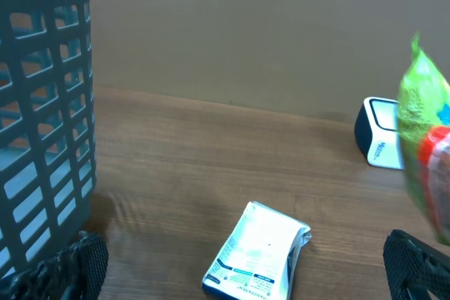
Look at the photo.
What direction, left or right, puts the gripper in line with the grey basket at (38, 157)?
left

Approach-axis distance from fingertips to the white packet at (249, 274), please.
around 4.0 inches

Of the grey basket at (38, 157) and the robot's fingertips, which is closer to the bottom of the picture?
the robot's fingertips

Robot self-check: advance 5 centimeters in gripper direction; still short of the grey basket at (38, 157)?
yes

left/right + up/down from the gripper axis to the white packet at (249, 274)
0.1 inches right, 5.5 inches down

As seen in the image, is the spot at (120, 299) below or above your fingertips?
below

